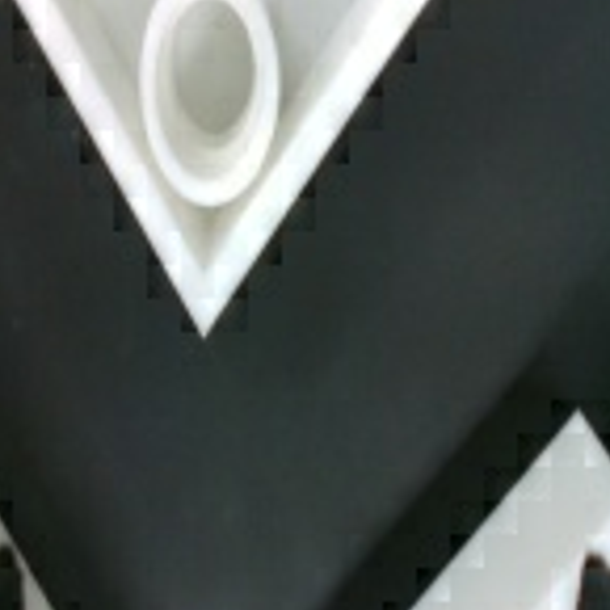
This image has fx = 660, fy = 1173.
farther object (pixel (296, 359) | pixel (157, 82))	pixel (296, 359)
pixel (195, 52) distance to camera	178 millimeters
camera depth of pixel (397, 90)	187 millimeters
camera-to-pixel (178, 347) distance	193 millimeters
pixel (195, 52) ↔ pixel (178, 347) distance	49 millimeters
camera-to-pixel (262, 237) distance	162 millimeters
